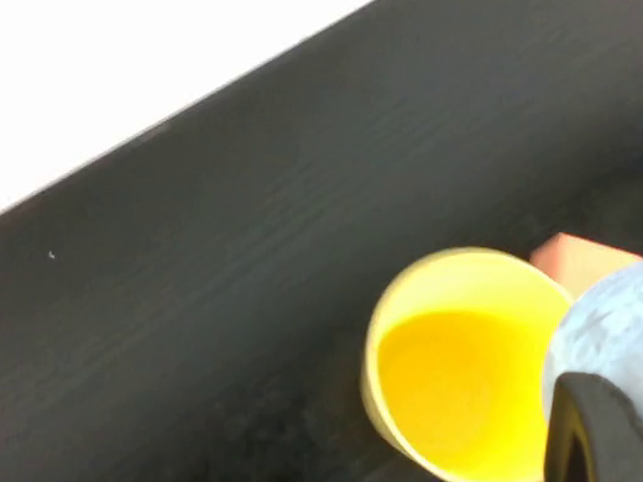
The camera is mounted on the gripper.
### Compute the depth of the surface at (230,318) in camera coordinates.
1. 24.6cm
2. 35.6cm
2.

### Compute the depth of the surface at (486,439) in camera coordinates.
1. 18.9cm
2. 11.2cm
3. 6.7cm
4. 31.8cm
4.

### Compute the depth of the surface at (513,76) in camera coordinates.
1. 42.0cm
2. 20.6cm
1.

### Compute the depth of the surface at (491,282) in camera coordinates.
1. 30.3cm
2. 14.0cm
1.

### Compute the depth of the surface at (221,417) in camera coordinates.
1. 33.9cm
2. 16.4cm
1.

